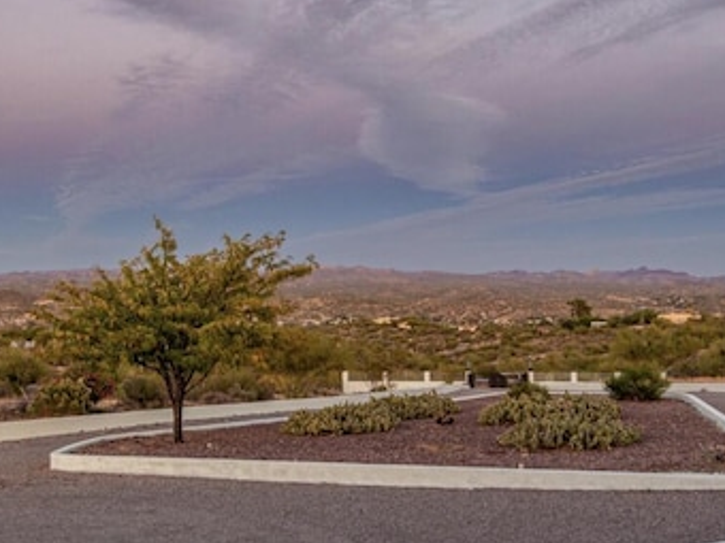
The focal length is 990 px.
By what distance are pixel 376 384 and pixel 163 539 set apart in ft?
71.4

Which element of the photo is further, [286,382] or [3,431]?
[286,382]

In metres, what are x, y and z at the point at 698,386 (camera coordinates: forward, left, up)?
(32.89, -11.00, -3.78)

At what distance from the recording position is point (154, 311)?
17.6 metres

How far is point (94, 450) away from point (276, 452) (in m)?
3.29

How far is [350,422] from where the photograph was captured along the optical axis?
752 inches

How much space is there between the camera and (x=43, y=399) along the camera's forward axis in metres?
25.0

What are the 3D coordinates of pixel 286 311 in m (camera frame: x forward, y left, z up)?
(19.17, 1.48, -0.79)

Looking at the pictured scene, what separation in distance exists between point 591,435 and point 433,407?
5.65m

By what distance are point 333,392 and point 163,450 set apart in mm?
15512

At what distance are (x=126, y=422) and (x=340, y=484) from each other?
9585mm

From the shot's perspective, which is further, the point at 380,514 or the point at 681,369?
the point at 681,369

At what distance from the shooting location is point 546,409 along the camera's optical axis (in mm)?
19174

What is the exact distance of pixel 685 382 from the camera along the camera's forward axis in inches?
1407

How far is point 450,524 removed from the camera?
446 inches

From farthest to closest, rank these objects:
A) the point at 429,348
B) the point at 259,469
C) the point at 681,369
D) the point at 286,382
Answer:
the point at 429,348, the point at 681,369, the point at 286,382, the point at 259,469

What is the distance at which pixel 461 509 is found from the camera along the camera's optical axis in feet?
40.2

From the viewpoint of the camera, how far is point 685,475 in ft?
43.6

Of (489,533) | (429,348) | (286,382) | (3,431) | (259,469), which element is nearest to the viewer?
(489,533)

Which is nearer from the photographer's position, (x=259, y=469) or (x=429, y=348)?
(x=259, y=469)

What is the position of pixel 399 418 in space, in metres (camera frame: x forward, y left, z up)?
(20.75, -0.77, -3.08)

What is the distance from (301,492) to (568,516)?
3826mm

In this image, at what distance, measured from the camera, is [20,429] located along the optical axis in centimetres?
2093
